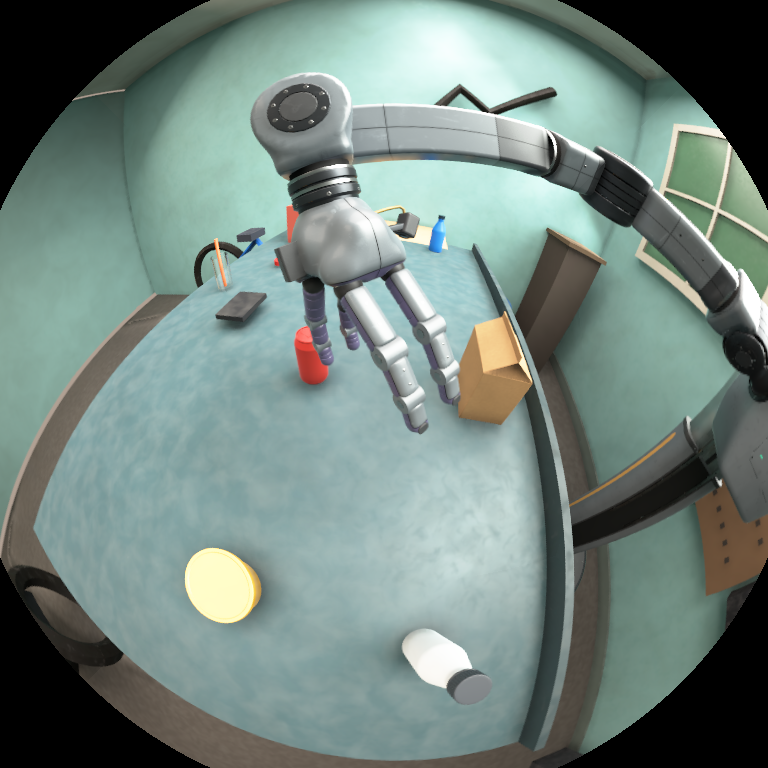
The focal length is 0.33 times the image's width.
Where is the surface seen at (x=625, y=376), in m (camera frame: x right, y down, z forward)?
(1.564, -0.049, 1.116)

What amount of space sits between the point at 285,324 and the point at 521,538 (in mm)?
717

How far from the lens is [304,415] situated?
455mm

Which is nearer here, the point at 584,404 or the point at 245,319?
the point at 245,319

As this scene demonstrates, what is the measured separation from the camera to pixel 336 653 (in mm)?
197

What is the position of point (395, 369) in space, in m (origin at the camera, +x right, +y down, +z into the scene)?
(0.008, -0.010, 0.183)

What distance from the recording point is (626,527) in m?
0.470

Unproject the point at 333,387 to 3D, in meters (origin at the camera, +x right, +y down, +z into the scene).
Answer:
(-0.102, 0.007, 0.508)

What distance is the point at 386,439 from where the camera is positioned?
17.39 inches

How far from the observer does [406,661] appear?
19.5cm

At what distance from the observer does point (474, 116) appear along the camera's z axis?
153mm

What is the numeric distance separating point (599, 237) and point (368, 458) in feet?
7.546

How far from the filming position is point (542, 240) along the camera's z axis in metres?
1.441

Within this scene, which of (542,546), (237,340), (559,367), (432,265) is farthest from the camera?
(559,367)

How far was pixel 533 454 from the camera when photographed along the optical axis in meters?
0.443

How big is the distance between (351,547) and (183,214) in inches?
118.13

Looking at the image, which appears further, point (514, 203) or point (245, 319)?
point (514, 203)

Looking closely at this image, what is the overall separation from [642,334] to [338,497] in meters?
1.852

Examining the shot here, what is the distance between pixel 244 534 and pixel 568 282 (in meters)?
1.988

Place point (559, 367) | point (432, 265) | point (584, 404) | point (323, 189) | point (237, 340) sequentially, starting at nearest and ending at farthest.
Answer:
point (323, 189) → point (237, 340) → point (432, 265) → point (584, 404) → point (559, 367)

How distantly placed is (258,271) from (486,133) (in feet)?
3.072

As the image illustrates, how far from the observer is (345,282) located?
16.9cm

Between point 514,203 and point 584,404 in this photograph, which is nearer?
point 514,203
